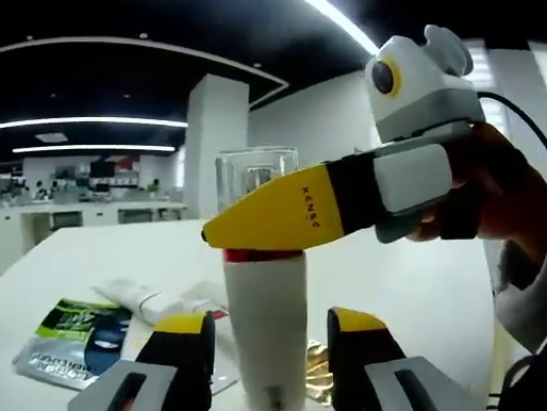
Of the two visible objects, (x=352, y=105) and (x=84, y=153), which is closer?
(x=352, y=105)

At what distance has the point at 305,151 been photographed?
3.176 m

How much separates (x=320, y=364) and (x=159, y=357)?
155 mm

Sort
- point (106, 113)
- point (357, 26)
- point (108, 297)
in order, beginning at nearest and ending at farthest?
point (108, 297), point (357, 26), point (106, 113)

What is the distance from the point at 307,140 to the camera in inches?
123.97

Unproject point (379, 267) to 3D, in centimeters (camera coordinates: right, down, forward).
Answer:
(22.1, 12.8, 42.1)

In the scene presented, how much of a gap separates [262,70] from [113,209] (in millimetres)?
2568

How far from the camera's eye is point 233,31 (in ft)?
6.185

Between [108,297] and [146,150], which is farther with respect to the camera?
[146,150]

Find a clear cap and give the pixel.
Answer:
(257,176)

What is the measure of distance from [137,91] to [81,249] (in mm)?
3509

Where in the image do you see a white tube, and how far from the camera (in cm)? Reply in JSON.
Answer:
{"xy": [145, 299], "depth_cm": 21.0}

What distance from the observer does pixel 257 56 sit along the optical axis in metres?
2.421

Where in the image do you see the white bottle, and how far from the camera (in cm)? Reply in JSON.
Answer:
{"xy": [267, 334], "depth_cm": 8.6}

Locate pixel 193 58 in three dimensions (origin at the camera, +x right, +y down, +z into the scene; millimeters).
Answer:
(-1004, -1880, 2291)

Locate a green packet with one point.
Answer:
(76, 328)

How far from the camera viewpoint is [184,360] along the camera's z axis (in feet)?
0.203

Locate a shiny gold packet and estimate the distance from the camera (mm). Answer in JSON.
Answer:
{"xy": [318, 357], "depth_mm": 170}

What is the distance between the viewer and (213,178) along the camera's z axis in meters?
2.802

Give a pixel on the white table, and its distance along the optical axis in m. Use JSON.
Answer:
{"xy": [428, 292], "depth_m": 0.280}

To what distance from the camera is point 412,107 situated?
4.08 inches

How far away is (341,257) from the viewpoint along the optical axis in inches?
20.10

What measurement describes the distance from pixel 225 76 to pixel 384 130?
333.2 centimetres
